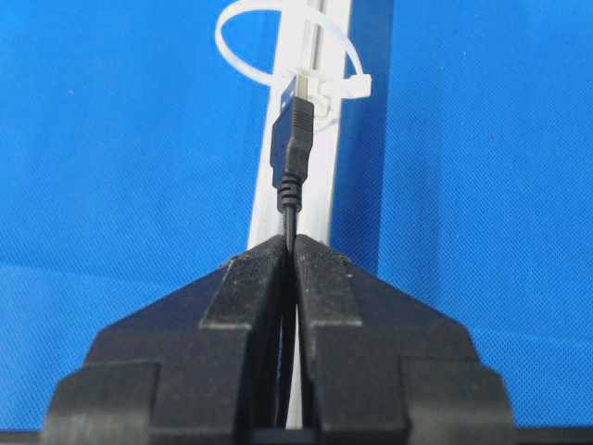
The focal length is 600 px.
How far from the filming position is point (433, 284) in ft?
0.801

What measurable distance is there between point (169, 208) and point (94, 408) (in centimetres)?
18.9

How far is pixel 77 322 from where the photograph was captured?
0.230 metres

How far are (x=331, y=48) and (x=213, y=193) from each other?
78mm

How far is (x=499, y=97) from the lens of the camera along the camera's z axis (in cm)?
28.0

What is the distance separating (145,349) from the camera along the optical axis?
2.96 inches

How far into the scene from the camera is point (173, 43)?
0.919 feet

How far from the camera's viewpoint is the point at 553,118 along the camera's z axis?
0.910ft

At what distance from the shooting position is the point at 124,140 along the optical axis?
0.854ft

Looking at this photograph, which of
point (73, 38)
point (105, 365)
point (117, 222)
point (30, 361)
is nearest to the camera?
point (105, 365)

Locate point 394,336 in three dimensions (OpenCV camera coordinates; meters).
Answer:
(0.013, 0.014, 0.080)

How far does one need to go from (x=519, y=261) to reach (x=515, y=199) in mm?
29

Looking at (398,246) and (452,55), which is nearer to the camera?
(398,246)

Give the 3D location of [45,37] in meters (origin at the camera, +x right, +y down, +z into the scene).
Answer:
(-0.114, -0.089, 0.277)

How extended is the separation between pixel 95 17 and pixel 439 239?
18.9 centimetres

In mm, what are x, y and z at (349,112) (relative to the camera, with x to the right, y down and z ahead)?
(26, -53, 272)

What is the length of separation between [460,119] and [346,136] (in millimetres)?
54

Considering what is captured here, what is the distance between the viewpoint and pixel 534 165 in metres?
0.268

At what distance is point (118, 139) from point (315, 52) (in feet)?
0.303

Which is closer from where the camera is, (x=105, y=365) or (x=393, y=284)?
(x=105, y=365)

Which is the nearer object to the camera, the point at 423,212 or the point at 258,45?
the point at 423,212

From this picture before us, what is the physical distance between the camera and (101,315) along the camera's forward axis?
231 millimetres

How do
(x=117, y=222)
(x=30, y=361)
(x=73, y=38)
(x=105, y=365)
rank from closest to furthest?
1. (x=105, y=365)
2. (x=30, y=361)
3. (x=117, y=222)
4. (x=73, y=38)
